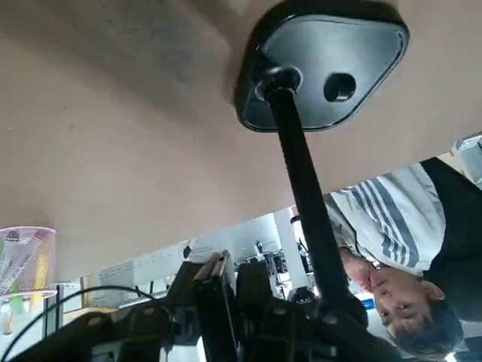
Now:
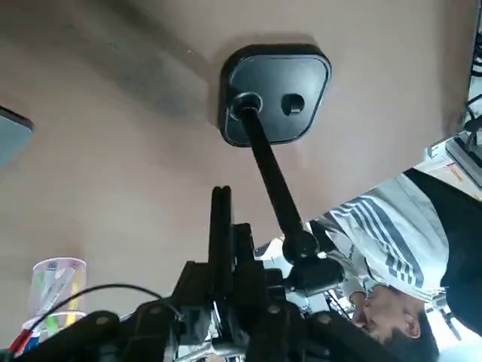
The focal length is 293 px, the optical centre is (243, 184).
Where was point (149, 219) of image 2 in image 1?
[136, 195]
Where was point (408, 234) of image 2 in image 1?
[411, 216]
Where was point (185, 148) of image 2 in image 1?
[187, 126]
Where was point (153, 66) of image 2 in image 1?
[152, 14]
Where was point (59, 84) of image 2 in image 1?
out of view
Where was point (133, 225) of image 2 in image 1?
[117, 200]
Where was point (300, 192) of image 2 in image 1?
hidden
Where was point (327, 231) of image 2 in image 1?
hidden
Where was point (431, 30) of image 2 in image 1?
out of view
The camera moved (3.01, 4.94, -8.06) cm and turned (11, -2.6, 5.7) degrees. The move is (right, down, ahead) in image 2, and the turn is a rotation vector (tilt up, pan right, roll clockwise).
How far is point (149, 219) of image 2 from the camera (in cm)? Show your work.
In image 1: (136, 195)
Lens distortion: small
Corrected for the turn = (136, 195) rotated by (-11, 2.6, -5.7) degrees = (152, 262)
Shift in y = 262 − 219 = 43 px
Pixels from centre = 262 − 184 = 78 px
Depth = (focal length × move down − pixels from centre × move ahead) ÷ shift = (293 × 4.94 − 78 × (-8.06)) ÷ 43 = (1447.42 − (-628.68)) ÷ 43 = 2076.1 ÷ 43 = 48.3 cm
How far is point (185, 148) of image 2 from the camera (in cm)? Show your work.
In image 1: (187, 126)
Lens distortion: small
Corrected for the turn = (187, 126) rotated by (-11, 2.6, -5.7) degrees = (199, 188)
Shift in y = 188 − 148 = 40 px
Pixels from centre = 188 − 184 = 4 px
Depth = (focal length × move down − pixels from centre × move ahead) ÷ shift = (293 × 4.94 − 4 × (-8.06)) ÷ 40 = (1447.42 − (-32.24)) ÷ 40 = 1479.66 ÷ 40 = 37.0 cm
